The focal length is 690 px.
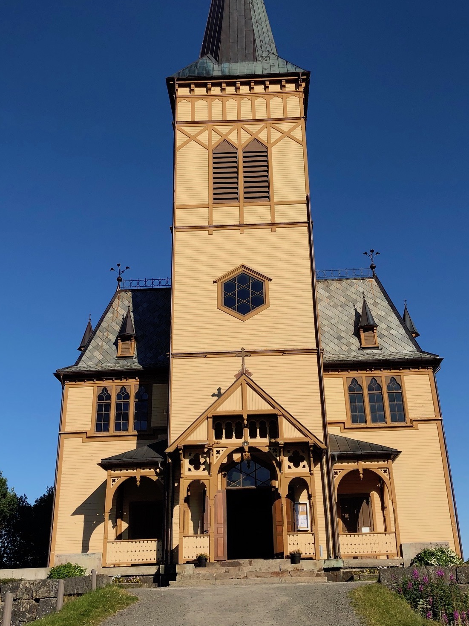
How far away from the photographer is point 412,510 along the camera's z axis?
26020mm

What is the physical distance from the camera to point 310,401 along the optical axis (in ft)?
81.4

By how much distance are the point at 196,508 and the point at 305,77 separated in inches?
745

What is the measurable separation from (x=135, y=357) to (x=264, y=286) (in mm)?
6518

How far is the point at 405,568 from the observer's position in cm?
1479

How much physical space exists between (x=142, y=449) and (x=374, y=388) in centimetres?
953

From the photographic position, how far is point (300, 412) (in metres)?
24.6

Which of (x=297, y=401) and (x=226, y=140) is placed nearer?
(x=297, y=401)

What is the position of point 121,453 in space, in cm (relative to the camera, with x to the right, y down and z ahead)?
(-439, 544, 2721)

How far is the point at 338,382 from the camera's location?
92.1 ft

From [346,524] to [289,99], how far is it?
18.1m

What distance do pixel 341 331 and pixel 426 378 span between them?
419 cm

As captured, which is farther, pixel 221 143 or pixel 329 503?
pixel 221 143

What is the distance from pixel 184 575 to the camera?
20.2 m

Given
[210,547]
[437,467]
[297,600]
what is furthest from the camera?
[437,467]

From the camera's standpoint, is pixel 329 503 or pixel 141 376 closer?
pixel 329 503

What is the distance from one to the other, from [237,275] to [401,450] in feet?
30.6

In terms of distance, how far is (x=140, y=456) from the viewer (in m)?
25.2

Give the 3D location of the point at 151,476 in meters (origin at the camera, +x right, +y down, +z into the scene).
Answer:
(-2.96, 5.80, 24.83)

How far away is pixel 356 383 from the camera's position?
1107 inches

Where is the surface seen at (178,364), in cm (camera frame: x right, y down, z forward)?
(-209, 192, 2579)

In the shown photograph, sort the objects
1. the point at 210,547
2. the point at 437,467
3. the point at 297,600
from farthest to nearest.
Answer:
the point at 437,467
the point at 210,547
the point at 297,600

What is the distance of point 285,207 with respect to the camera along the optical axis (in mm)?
28406
